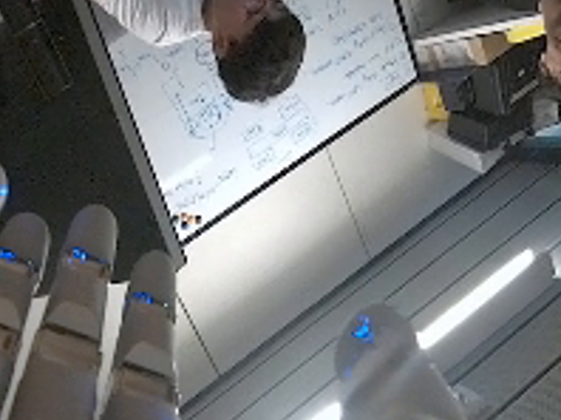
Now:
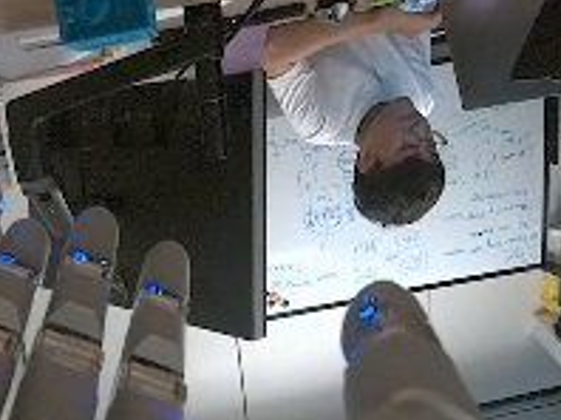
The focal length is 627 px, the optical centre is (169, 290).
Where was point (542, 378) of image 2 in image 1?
[453, 184]
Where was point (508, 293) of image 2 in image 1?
[396, 118]
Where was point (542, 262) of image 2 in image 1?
[417, 76]
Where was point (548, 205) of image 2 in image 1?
[405, 19]
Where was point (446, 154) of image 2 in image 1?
[295, 6]
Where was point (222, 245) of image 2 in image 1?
[106, 187]
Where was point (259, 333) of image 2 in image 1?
[179, 260]
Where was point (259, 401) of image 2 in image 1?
[206, 323]
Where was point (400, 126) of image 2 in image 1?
out of view
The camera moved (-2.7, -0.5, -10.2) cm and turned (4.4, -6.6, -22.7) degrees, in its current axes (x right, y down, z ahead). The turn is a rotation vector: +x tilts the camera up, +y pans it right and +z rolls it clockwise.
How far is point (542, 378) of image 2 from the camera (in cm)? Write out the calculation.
Match in image 1: (453, 184)
Lens distortion: small, but non-square pixels can throw off triangulation
Estimated depth ~ 291.8 cm
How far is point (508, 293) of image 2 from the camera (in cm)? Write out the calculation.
Match in image 1: (396, 118)
Lens distortion: small, but non-square pixels can throw off triangulation
Estimated depth ~ 276.5 cm
